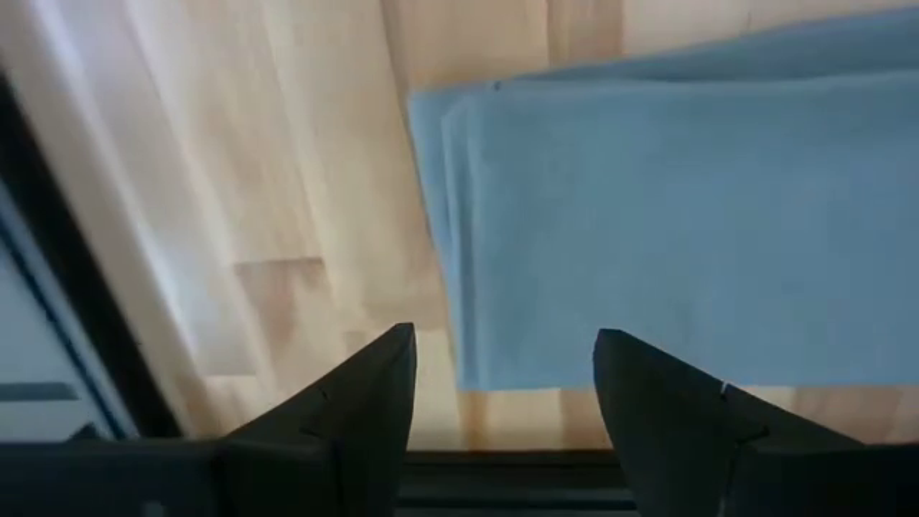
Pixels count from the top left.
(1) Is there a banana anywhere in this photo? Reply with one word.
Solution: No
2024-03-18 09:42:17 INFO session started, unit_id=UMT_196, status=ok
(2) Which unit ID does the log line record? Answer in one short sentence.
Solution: The unit ID is UMT_196.
(3) How far should I advance the hand so its fingertips are level with the folded grey-blue napkin @ <675, 216>?
Solution: Approx. 5 cm.
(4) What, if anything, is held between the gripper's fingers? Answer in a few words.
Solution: Nothing, the fingers are open
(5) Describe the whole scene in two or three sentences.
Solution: A folded grey-blue cloth lies on a light wooden surface made of joined planks. Two dark gripper fingers reach in from the bottom of the view. A black edge runs along the left side of the wood.
(6) Estimate the sideways and vertical offset of the folded grey-blue napkin @ <675, 216> from the gripper's line of sight.
Solution: 6 cm to the right and 2 cm up.
